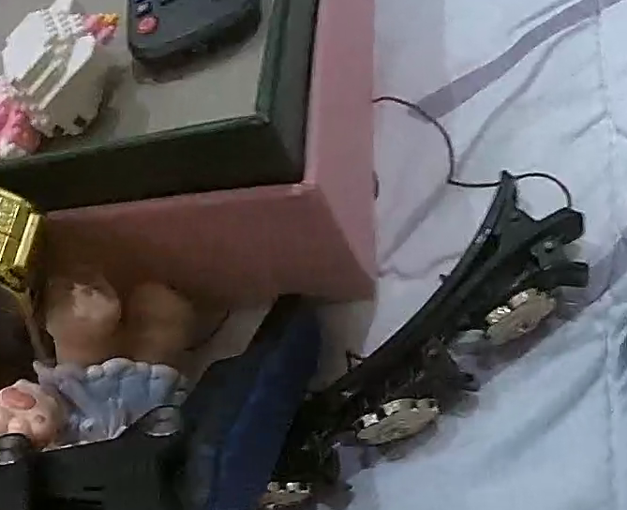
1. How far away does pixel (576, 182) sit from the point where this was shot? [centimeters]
around 12.1 cm
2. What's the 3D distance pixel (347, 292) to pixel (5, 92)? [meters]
around 0.122 m
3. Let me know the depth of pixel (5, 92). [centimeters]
around 15.6 cm
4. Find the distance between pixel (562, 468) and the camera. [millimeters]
around 98 mm
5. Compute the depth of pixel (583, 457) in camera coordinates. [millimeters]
around 98 mm
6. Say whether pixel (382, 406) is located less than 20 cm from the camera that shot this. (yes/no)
yes
